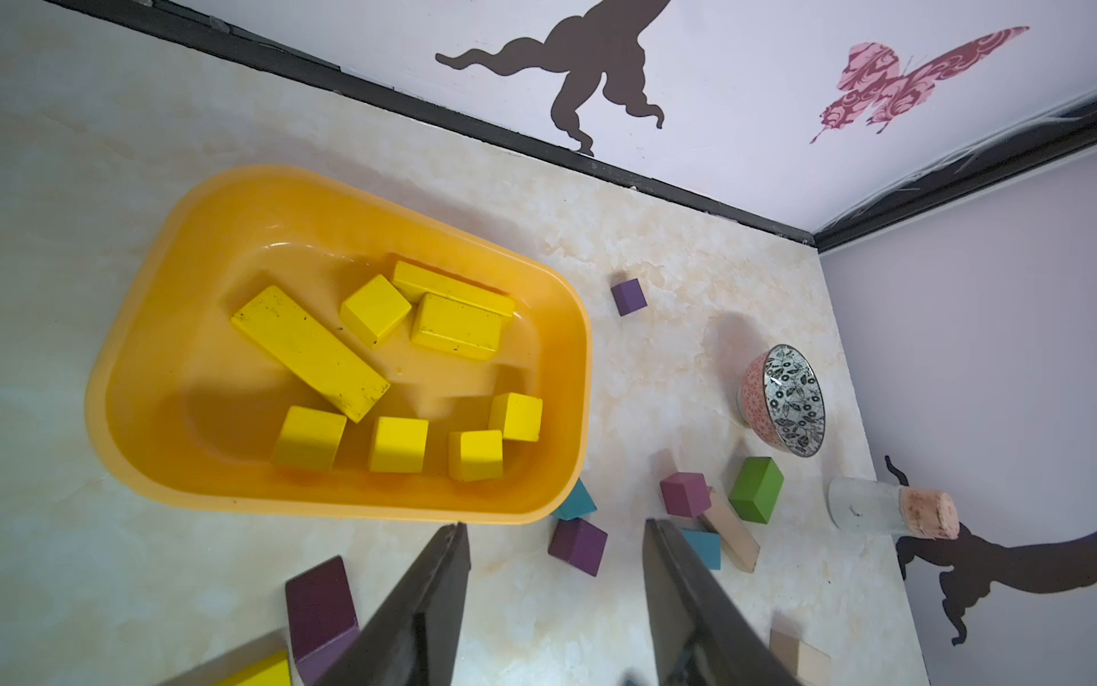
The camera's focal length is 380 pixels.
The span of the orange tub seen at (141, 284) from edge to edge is 16.7 centimeters.
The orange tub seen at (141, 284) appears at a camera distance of 16.8 centimeters.
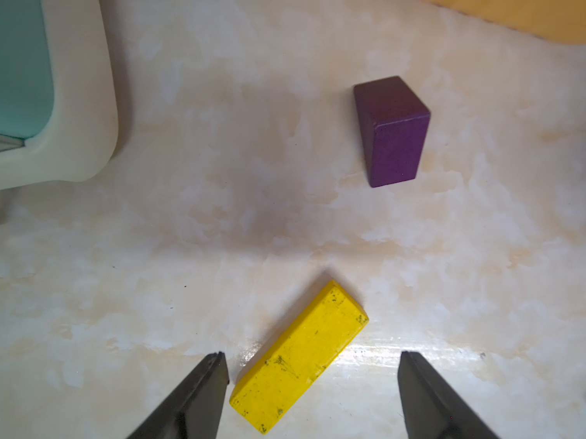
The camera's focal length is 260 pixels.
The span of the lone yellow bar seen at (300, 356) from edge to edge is 3.1 centimeters.
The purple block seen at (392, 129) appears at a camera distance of 12.9 centimeters.
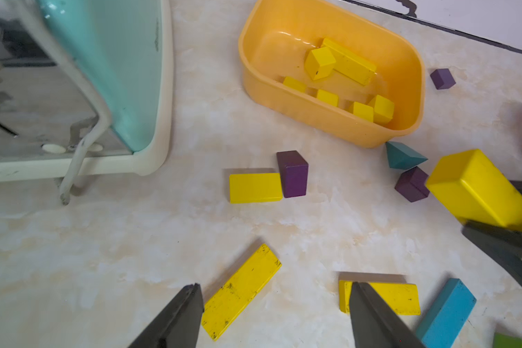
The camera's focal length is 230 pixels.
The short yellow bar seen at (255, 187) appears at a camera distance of 26.8 centimeters.
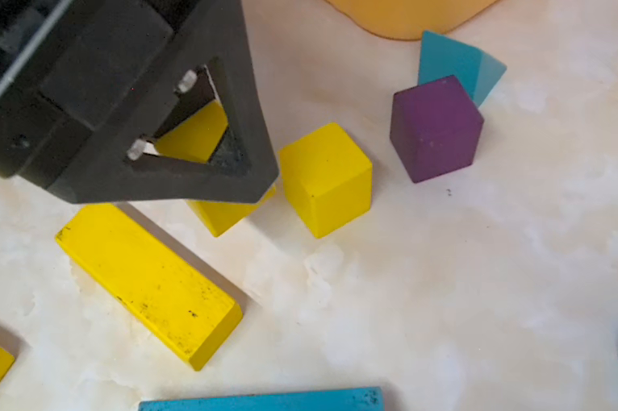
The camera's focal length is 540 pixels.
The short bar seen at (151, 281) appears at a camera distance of 23.1 centimeters.
